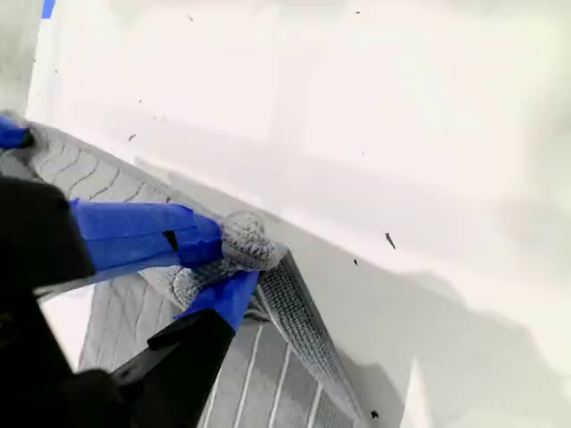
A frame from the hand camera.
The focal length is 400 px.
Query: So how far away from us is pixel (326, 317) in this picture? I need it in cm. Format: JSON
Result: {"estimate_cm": 20.8}
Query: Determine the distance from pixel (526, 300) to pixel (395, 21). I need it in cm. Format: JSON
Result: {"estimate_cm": 13.4}
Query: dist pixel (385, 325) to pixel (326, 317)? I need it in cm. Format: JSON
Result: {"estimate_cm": 3.2}
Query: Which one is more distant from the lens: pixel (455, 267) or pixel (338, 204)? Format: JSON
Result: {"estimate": "pixel (338, 204)"}
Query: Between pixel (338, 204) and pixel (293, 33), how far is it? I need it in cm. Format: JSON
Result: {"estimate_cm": 10.0}
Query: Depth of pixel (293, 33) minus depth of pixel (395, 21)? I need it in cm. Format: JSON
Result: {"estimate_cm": 3.6}
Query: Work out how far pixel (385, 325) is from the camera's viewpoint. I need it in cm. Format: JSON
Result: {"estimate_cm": 18.9}
